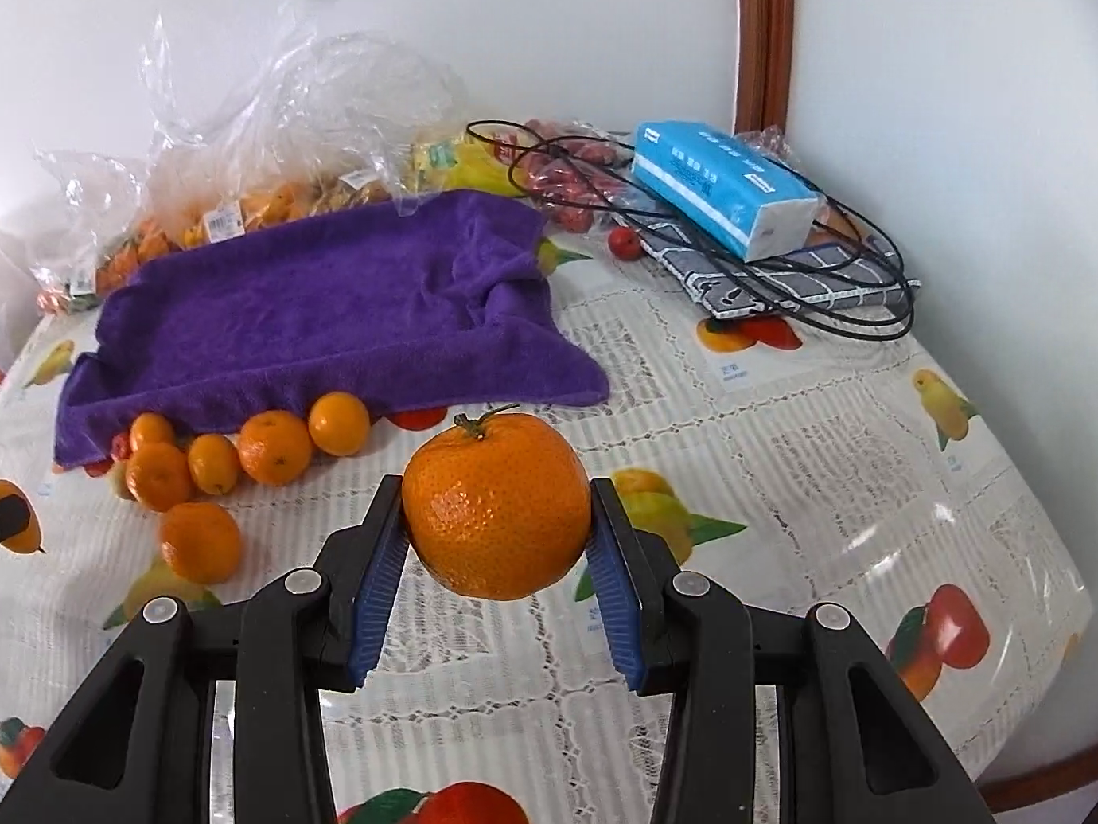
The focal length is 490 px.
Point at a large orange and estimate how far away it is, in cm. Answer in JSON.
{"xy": [494, 490], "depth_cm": 9.7}
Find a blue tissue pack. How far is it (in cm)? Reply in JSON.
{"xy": [737, 195], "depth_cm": 32.4}
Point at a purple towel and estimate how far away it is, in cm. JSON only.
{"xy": [423, 310], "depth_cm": 34.3}
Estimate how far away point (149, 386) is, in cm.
31.0
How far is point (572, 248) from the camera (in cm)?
38.9
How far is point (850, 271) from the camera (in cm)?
33.5
